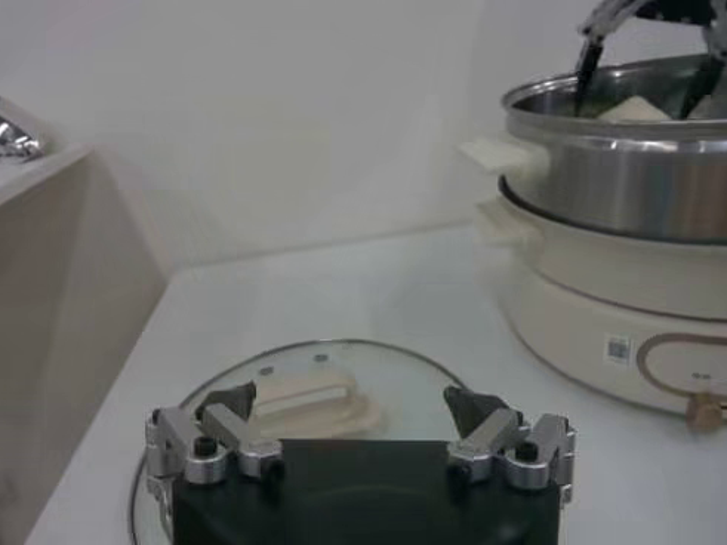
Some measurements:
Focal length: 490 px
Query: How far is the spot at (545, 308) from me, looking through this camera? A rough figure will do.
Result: 41 cm
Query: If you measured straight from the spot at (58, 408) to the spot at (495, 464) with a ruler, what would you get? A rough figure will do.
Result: 90 cm
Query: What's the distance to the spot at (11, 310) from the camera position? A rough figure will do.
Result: 72 cm
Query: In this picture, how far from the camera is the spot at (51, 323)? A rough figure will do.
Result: 74 cm
